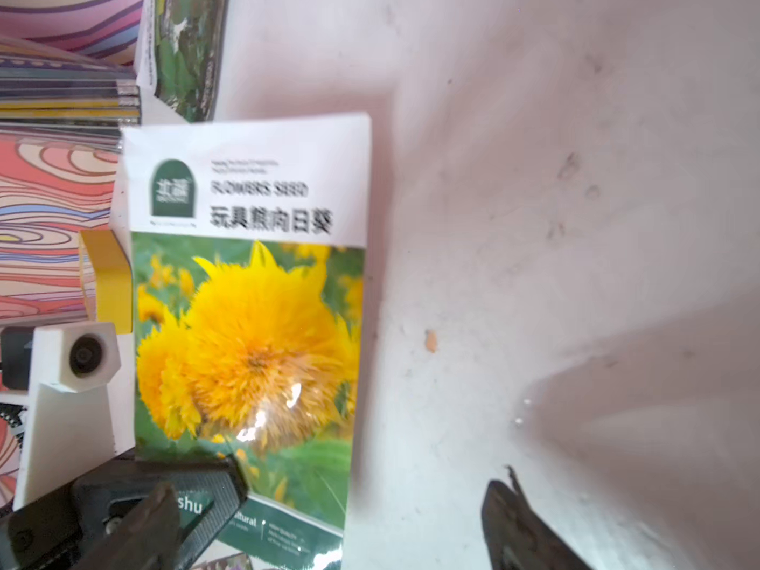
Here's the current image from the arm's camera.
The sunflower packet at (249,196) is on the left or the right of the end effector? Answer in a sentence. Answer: To center on the sunflower packet at (249,196), the arm must translate left.
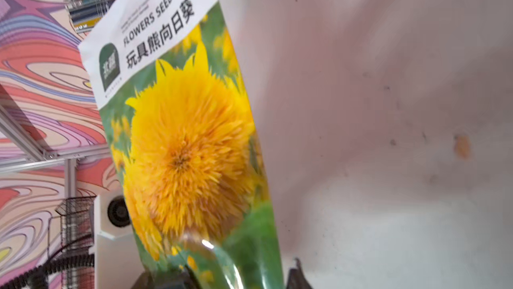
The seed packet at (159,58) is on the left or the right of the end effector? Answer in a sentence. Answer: To center on the seed packet at (159,58), the arm must translate left.
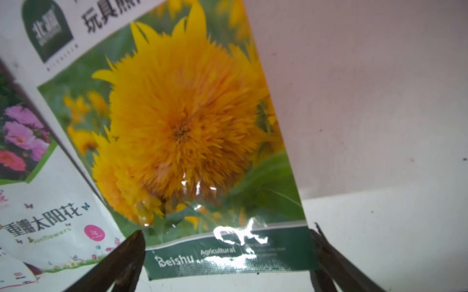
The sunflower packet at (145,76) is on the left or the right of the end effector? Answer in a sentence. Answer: To center on the sunflower packet at (145,76), the arm must translate left.
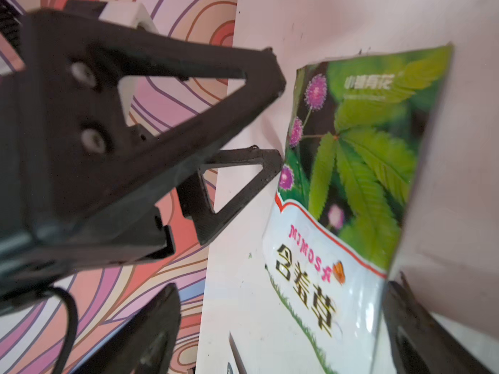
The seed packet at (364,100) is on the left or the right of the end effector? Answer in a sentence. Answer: To center on the seed packet at (364,100), the arm must translate right.
